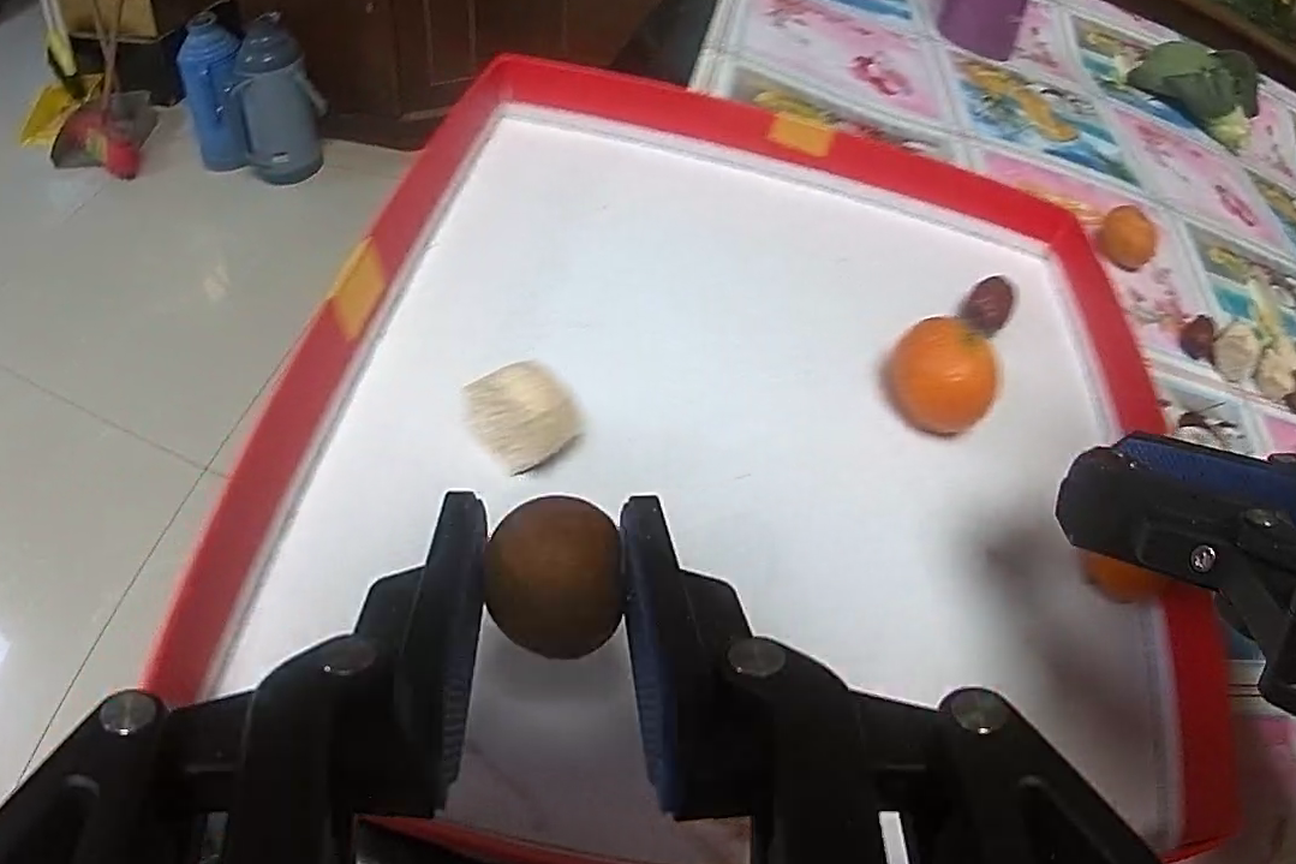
If crop_x is updated from the round brown fruit @ [555, 573]'s center x to the small orange @ [1129, 234]'s center x, does the crop move toward the left or right?
(A) right (B) left
A
If the box drawn around the pale chunk is expanded until it covers the small orange @ [1129, 234] too, which vertical edge of the box stays where it was, the left or right one?
(A) left (B) right
A
Suppose a leash fixed at the camera lets a toy go as far as the small orange @ [1129, 234] at most. Could the toy get to the round brown fruit @ [555, 573]?
(A) yes (B) no
A
If the date rolls and bumps the pale chunk, does the pale chunk get pushed right or left as the camera sees it?
(A) right (B) left
B
Measuring in pixels up from the bottom edge of the photo, is the round brown fruit @ [555, 573] at a greater height than the date?
(A) yes (B) no
B
To give the date more sideways clearance from the round brown fruit @ [555, 573], which way should the date be slid in the image, left or right?
(A) left (B) right
B
